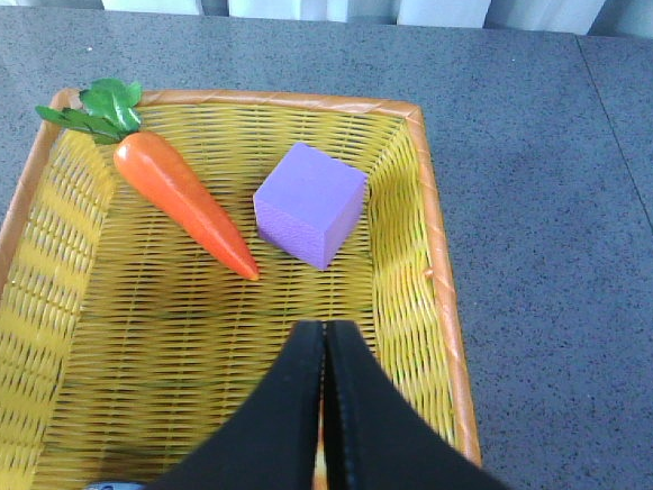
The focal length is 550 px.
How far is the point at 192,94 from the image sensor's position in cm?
43.1

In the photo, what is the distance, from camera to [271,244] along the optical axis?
435 mm

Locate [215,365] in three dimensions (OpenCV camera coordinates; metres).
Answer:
(-0.077, 0.083, 0.386)

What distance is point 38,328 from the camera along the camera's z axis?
35.9 centimetres

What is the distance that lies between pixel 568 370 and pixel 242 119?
0.313 meters

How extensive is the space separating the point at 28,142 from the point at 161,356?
9.68 inches

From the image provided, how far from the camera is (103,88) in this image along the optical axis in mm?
421

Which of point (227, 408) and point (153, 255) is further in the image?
point (153, 255)

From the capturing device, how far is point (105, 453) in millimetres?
353

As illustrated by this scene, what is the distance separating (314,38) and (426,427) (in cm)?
56.2

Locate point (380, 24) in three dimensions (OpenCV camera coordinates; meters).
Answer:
(0.059, -0.242, 0.601)

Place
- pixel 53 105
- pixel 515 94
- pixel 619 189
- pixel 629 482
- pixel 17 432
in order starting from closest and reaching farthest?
pixel 17 432, pixel 629 482, pixel 53 105, pixel 619 189, pixel 515 94

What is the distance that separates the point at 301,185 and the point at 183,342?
13.8 centimetres

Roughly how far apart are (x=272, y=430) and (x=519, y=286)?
40.8 centimetres

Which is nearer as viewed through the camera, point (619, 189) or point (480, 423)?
point (480, 423)

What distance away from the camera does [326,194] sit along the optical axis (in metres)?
0.390

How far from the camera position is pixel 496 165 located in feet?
1.672

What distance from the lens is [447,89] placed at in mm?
556

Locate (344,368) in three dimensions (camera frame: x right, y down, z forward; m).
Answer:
(0.003, 0.020, 0.091)

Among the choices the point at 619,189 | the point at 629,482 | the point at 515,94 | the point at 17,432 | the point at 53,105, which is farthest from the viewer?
the point at 515,94

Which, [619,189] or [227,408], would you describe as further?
[619,189]

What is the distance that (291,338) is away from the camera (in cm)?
10.2

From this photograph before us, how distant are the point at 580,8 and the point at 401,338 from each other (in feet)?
1.441
